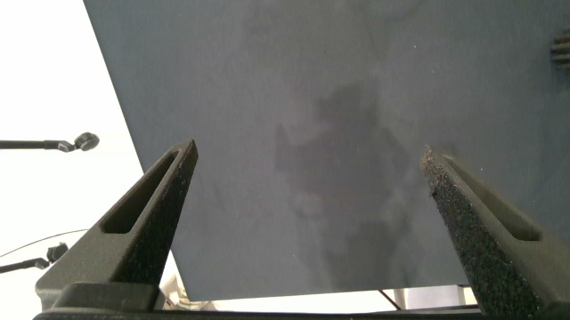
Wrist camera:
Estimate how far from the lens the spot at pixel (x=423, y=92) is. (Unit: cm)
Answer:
That's 27.1 centimeters.
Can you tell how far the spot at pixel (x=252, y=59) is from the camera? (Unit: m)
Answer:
Depth: 0.295 meters.
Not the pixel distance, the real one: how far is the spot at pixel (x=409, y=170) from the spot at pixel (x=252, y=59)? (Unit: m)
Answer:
I'd say 0.195 meters.
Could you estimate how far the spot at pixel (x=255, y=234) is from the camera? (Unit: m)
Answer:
Roughly 0.346 meters.
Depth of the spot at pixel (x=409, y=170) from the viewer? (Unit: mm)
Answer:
I'd say 292 millimeters.
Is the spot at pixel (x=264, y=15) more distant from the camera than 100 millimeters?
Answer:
Yes.
